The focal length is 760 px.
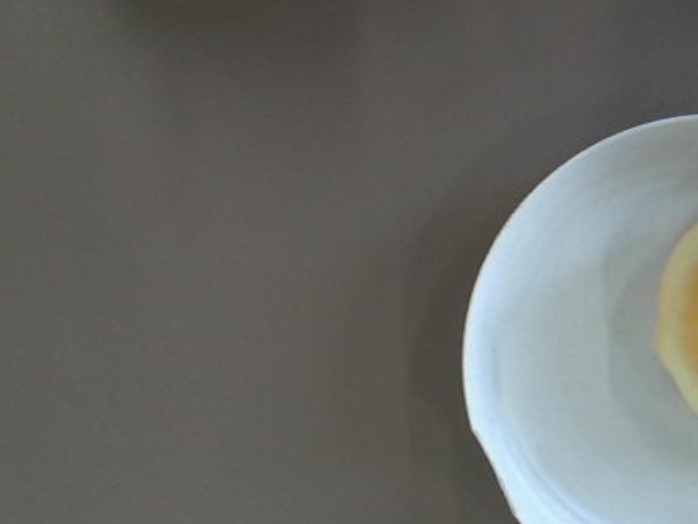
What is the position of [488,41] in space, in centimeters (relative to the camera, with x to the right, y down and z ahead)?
(6.0, -9.5, 32.9)

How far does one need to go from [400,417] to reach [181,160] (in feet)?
0.479

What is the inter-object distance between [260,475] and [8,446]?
11.1cm

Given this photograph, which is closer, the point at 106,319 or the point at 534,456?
the point at 534,456

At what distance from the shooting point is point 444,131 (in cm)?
32.8

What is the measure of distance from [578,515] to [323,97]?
206 mm

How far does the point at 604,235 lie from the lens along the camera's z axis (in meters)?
0.316

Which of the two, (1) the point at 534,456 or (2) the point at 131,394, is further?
(2) the point at 131,394

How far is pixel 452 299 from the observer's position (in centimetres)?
32.5

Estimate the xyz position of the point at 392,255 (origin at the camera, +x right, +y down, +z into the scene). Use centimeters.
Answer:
(1.9, -0.3, 32.8)

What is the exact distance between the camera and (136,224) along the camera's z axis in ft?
1.102

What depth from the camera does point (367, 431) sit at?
32.4 centimetres

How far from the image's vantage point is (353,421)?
32.5 centimetres

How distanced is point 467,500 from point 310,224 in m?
0.137

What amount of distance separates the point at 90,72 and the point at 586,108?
8.49 inches

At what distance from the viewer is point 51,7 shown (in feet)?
1.127

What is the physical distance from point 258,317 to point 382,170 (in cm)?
8.3

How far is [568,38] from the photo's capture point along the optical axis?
0.326m

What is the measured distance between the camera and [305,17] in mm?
335

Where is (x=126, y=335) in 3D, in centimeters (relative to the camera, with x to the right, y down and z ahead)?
(-9.7, 3.2, 33.4)
